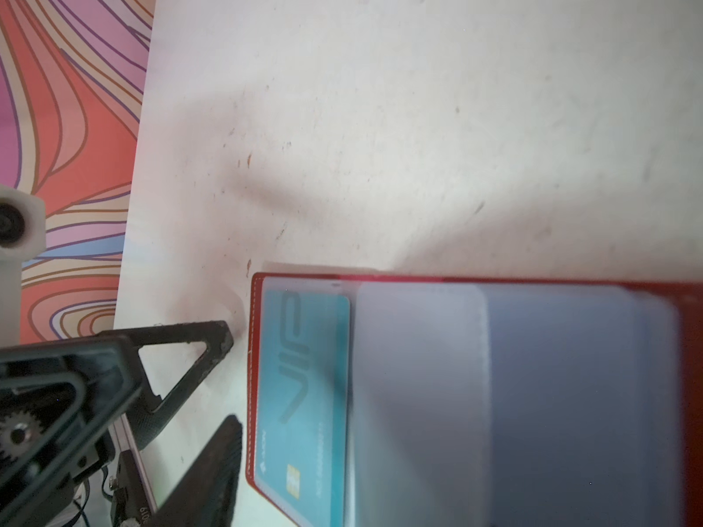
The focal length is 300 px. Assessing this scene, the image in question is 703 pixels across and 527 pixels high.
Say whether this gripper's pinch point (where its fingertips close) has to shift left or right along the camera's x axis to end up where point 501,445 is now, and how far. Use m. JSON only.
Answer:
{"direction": "right", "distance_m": 0.054}

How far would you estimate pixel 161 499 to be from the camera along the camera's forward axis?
0.777 ft

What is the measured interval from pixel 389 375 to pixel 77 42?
0.523 meters

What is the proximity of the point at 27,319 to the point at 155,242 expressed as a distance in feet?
0.908

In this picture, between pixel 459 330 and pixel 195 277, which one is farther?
pixel 195 277

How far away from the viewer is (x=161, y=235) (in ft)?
0.899

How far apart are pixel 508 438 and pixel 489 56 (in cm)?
10.1

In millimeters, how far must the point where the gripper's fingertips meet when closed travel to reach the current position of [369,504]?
38

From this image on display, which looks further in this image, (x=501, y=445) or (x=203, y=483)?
(x=501, y=445)

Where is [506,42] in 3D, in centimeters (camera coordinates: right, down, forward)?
(4.4, -5.9, 9.1)

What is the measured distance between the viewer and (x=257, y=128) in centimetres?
17.3

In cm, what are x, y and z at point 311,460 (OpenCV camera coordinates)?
(-1.8, 7.8, 12.3)

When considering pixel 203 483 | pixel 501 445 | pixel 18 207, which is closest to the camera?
pixel 203 483

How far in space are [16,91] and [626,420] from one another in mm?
565

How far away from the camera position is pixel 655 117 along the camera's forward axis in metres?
0.073

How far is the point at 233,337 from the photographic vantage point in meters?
0.178

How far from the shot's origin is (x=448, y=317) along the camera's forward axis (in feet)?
0.313

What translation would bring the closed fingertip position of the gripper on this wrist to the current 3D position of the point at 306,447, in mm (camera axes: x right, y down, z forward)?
(-6, 24, 32)

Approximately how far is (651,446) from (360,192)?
9.9 centimetres

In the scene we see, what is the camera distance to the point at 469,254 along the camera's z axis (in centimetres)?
9.5

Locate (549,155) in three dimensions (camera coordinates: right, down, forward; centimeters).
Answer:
(5.0, -2.6, 8.4)

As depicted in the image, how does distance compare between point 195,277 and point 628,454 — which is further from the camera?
point 195,277

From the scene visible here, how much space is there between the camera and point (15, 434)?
7.5cm

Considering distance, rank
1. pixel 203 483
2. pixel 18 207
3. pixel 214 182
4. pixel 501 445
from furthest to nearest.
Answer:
pixel 214 182 > pixel 18 207 > pixel 501 445 > pixel 203 483

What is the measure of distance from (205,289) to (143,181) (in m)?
0.222

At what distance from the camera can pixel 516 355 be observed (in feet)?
0.276

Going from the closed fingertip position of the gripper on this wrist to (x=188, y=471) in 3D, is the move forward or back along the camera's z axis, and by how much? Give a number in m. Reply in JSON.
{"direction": "back", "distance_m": 0.029}
